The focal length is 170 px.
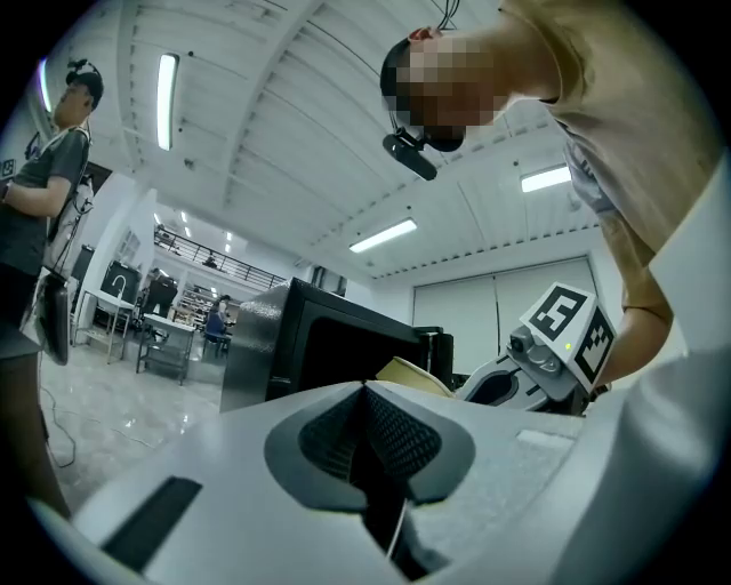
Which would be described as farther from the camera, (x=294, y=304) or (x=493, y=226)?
(x=493, y=226)

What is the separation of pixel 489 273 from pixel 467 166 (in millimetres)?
2250

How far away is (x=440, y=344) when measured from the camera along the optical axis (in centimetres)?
40.0

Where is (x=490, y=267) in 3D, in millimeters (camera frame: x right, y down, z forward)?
(2305, -478, 2746)

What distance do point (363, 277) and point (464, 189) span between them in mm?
3087

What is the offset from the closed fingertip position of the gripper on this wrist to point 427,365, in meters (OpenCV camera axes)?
(0.154, 0.130, 0.301)

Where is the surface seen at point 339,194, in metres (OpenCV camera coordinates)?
(-0.340, -1.354, 2.155)

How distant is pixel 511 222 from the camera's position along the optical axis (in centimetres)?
201.3

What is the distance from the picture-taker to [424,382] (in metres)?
0.181

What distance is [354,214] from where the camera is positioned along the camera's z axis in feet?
8.184

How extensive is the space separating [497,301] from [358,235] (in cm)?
281.4

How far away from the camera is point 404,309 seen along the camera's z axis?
12.711 ft

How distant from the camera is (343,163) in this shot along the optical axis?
1696 millimetres

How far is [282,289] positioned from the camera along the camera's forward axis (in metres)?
0.190

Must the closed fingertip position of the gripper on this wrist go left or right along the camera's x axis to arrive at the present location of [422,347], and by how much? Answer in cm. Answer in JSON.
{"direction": "right", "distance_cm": 13.7}

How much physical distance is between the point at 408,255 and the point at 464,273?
1.166m

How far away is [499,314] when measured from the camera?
2.656 meters

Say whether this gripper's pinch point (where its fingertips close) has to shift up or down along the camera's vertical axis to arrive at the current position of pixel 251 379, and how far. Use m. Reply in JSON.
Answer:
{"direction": "down", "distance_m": 0.053}

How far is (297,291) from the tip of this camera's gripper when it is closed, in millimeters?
123

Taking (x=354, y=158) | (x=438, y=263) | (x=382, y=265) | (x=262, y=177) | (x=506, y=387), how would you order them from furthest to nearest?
(x=382, y=265) > (x=438, y=263) > (x=262, y=177) > (x=354, y=158) > (x=506, y=387)

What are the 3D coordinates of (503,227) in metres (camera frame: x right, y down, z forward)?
(2.146, -1.026, 2.167)

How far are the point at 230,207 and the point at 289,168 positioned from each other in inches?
60.65

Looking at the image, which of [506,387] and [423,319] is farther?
[423,319]

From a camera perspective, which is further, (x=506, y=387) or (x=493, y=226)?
(x=493, y=226)

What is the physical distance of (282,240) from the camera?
3132 millimetres

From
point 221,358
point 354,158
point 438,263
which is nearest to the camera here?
point 354,158

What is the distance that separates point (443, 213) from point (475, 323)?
210.5 cm
